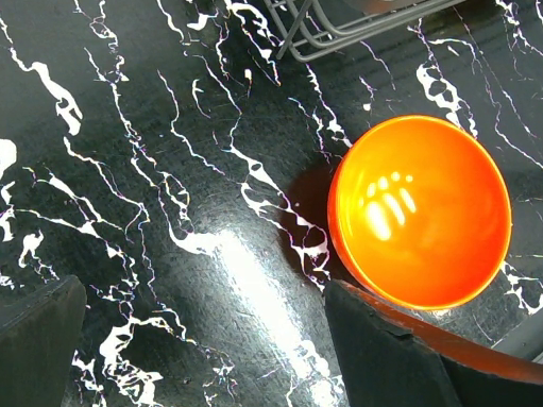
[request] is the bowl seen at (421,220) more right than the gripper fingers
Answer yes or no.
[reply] yes
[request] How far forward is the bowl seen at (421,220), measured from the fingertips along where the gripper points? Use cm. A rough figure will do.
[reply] 10 centimeters
